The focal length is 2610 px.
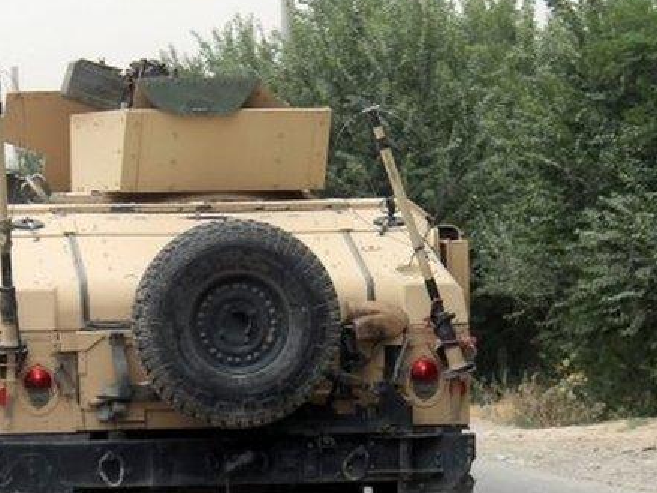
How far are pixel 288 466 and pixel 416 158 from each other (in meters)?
23.9

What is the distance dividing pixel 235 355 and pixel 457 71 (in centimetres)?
2541

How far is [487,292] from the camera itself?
33.4 meters

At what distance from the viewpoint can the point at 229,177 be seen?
14.3 metres

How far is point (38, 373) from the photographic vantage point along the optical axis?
1227 cm

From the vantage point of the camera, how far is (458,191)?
3612cm

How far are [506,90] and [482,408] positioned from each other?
4.46 m

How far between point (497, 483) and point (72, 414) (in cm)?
813

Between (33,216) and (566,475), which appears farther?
(566,475)

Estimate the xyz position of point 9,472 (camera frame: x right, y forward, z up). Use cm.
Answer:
(-151, 1230, -107)

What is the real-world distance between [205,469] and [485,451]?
1216cm

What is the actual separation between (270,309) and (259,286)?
0.12 meters

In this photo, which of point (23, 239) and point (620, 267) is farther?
point (620, 267)

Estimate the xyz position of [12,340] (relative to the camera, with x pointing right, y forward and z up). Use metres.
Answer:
(-1.48, 12.23, -0.44)

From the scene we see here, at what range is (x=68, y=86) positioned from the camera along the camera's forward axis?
50.5ft

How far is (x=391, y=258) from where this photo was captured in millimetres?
13080

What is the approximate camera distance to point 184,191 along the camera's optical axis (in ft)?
46.6

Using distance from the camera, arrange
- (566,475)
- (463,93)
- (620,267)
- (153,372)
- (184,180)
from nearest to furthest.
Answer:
(153,372), (184,180), (566,475), (620,267), (463,93)

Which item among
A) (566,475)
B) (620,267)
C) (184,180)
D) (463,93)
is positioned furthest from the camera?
(463,93)

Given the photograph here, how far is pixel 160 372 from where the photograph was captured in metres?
12.0

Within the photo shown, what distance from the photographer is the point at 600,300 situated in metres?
29.8

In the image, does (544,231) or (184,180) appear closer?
(184,180)

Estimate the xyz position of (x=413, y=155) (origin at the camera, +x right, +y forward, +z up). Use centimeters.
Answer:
(118, 3620, 126)
